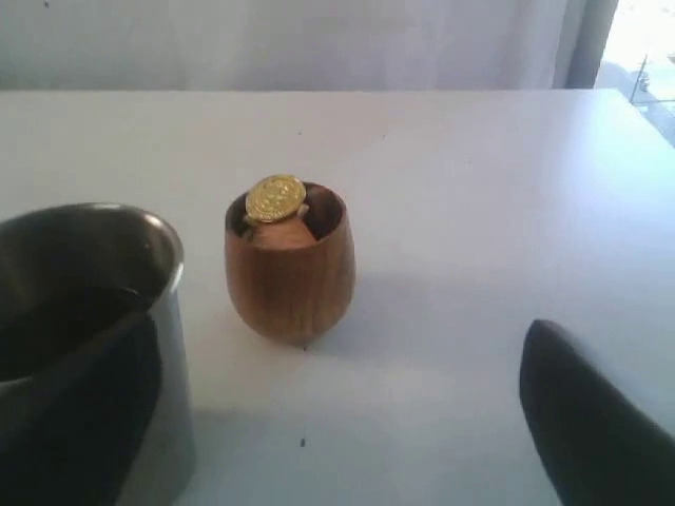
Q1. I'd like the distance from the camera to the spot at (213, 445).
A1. approximately 25.7 centimetres

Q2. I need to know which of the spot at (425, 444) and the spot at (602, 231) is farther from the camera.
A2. the spot at (602, 231)

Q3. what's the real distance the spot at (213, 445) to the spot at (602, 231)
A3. approximately 31.4 centimetres

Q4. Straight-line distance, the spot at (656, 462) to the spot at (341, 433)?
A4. approximately 21.0 centimetres

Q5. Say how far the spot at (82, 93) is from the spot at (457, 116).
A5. approximately 45.7 centimetres

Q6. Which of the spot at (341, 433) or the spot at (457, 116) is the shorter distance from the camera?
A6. the spot at (341, 433)

